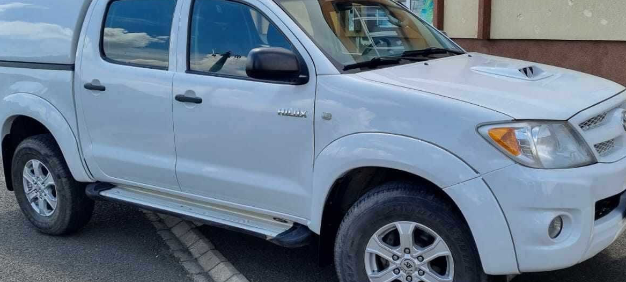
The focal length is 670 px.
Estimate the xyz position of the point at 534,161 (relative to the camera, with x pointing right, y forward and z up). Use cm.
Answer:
(102, 303, -9)

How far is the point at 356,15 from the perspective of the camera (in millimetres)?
4459

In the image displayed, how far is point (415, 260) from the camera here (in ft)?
11.0

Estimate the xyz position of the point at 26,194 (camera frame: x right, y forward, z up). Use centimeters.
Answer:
(-232, 551, -43)

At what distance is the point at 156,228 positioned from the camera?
551cm

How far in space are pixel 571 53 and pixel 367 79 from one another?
917 centimetres

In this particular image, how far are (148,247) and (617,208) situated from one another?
131 inches

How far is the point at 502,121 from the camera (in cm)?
305

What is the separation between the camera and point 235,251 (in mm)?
4871

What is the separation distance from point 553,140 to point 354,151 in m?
0.99

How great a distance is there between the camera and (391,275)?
3.47m

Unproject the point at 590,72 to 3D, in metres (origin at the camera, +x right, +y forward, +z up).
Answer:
(4.73, 11.13, 1.16)

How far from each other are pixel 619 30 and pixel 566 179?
8.64m

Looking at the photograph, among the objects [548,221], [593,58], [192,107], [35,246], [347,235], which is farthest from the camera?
[593,58]

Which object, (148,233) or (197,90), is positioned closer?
(197,90)

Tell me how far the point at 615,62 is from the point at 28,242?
9301 millimetres

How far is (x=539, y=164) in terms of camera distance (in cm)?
303

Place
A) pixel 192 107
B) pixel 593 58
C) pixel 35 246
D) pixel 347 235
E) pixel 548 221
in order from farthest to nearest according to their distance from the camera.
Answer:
pixel 593 58 > pixel 35 246 > pixel 192 107 > pixel 347 235 > pixel 548 221

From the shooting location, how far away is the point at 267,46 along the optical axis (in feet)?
13.0

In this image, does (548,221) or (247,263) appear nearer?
(548,221)

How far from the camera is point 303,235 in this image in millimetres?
3797

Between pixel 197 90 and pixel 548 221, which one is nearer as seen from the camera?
pixel 548 221

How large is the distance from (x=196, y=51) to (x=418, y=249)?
1.94 meters
